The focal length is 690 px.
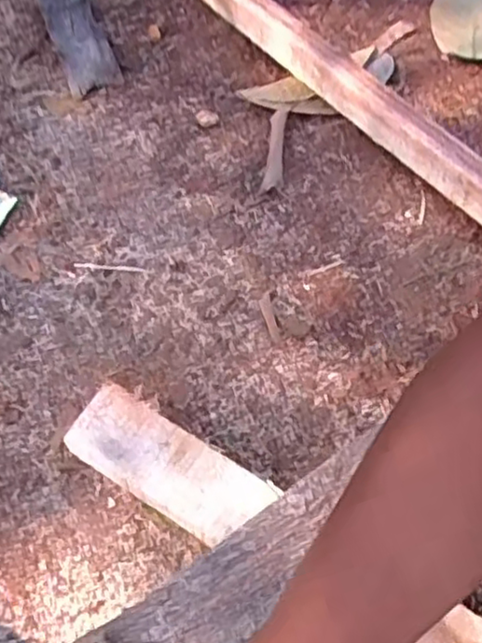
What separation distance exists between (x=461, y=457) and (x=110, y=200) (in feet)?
1.52

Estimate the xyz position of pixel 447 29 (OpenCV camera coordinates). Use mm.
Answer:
(220, -311, 777)

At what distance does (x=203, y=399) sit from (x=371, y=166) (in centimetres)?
29.4

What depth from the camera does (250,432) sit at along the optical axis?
52.7 cm

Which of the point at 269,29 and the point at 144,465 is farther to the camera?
the point at 269,29

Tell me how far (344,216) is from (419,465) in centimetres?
39.4

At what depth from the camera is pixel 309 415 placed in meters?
0.54

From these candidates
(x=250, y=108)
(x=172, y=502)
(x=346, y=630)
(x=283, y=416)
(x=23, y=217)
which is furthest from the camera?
(x=250, y=108)

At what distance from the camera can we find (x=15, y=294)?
1.945ft

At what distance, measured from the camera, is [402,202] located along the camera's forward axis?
0.66 metres

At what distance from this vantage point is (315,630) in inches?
10.20

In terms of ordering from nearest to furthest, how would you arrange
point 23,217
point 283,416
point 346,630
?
point 346,630, point 283,416, point 23,217

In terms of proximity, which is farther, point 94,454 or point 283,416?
point 283,416

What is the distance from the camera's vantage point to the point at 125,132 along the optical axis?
27.62 inches

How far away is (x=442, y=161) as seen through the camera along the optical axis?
0.63 meters

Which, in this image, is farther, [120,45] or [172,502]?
[120,45]

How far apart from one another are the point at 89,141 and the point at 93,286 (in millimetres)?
181

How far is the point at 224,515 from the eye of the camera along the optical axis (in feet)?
1.50

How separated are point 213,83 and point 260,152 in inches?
4.19

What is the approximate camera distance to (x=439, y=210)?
0.65 metres

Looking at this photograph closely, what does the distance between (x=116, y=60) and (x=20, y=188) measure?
0.20 meters

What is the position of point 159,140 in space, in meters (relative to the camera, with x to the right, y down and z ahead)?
(-0.081, -0.177, 0.692)

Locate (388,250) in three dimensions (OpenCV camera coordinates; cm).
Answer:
(13.0, -6.2, 62.9)
